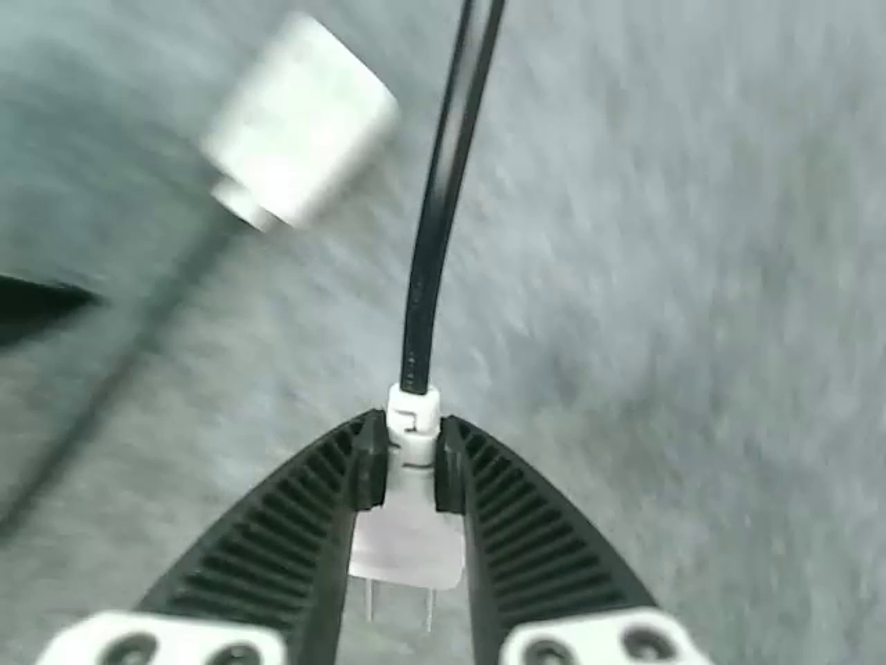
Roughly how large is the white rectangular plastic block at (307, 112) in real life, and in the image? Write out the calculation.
Real span ≈ 6.4 cm
Opposite edges: (226, 205), (356, 57)
Span in the image = √((356 - 226)² + (205 - 57)²) = 197 px
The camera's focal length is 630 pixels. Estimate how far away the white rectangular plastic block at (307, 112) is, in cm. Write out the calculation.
Depth = focal length × real span / span in the image = 630 × 6.4 / 197 = 20.5 cm
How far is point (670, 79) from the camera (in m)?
0.222
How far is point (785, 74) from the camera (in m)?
0.225
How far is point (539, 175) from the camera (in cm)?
22.0
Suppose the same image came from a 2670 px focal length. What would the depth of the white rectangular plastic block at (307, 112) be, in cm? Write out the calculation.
Depth = focal length × real span / span in the image = 2670 × 6.4 / 197 = 86.7 cm
